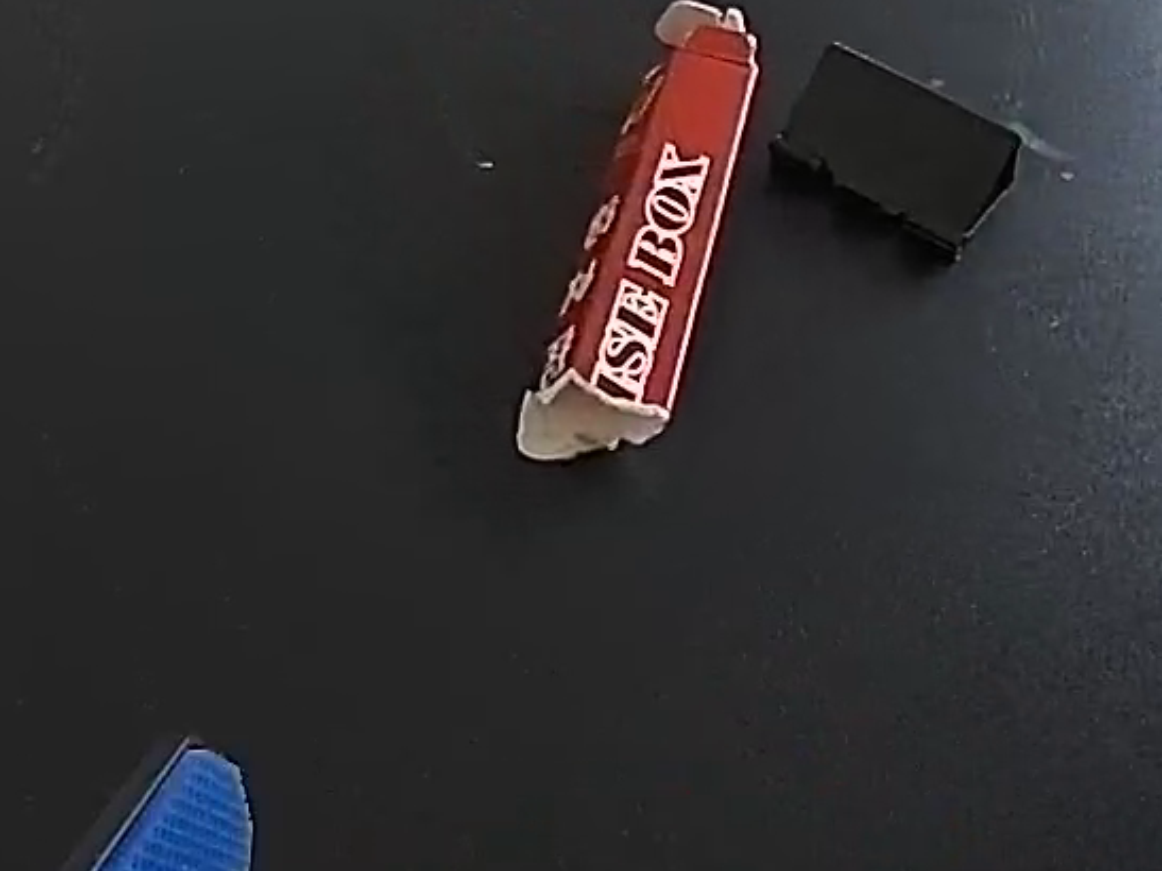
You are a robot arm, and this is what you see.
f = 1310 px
What's the actual width across the long red carton? Roughly is fine. Answer in a sentence.
Answer:
The width across the long red carton works out to 2 centimeters.
